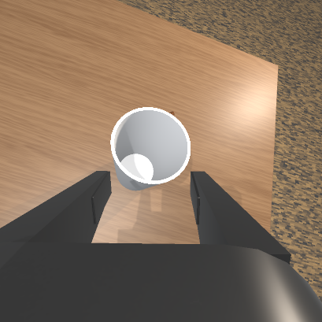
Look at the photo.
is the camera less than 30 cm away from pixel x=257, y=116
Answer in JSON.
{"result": false}
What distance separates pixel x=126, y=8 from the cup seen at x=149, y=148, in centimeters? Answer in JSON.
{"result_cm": 28.2}
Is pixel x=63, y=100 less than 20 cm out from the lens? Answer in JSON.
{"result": false}
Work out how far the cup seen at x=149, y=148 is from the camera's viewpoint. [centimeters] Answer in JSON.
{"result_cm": 30.3}
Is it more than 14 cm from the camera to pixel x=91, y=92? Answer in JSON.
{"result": true}
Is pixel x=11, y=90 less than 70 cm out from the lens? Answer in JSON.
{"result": true}
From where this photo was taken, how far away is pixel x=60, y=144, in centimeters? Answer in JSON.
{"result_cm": 30.7}
